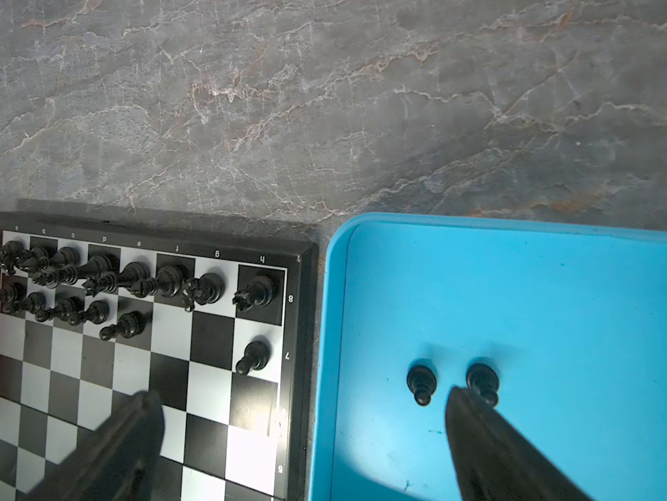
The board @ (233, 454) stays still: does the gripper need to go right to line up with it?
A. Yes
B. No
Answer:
B.
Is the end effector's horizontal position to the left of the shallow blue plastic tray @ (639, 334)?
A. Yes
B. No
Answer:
A.
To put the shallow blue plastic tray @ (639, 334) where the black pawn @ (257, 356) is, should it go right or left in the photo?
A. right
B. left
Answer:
B.
